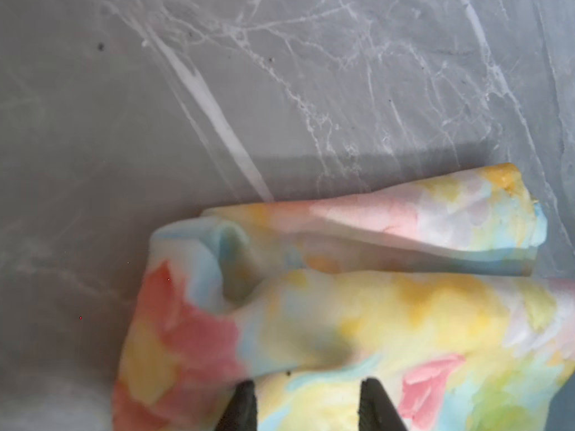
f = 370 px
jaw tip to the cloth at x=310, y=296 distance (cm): 2.4
